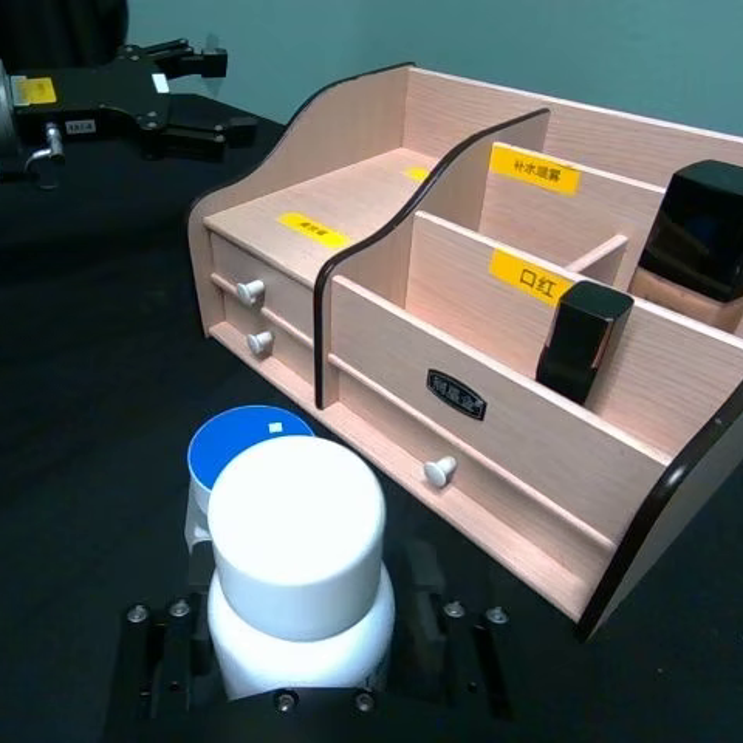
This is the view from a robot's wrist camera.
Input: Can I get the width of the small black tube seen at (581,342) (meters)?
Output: About 0.020 m.
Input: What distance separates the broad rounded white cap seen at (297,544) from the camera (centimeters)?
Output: 11.3 cm.
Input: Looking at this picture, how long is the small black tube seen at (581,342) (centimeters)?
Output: 4.2 cm or so.
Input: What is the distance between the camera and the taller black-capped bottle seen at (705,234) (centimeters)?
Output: The depth is 22.4 cm.
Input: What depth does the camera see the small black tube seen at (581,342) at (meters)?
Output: Maybe 0.211 m.
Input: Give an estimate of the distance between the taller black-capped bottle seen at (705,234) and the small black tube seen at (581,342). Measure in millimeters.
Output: Somewhere around 68 mm.
